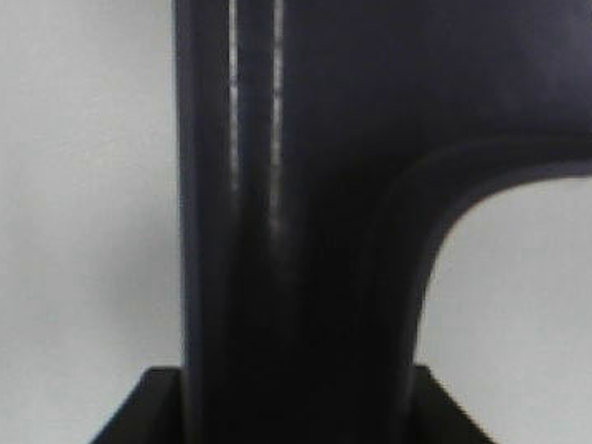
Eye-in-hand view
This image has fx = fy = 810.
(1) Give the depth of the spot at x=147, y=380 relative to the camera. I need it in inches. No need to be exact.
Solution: 4 inches
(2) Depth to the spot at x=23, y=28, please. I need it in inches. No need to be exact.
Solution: 6 inches
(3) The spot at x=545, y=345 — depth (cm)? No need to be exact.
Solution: 19 centimetres
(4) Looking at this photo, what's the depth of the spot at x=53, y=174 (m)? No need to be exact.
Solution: 0.17 metres
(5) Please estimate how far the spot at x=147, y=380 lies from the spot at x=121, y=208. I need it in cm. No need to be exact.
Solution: 7 centimetres
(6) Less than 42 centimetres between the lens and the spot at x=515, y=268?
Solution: yep
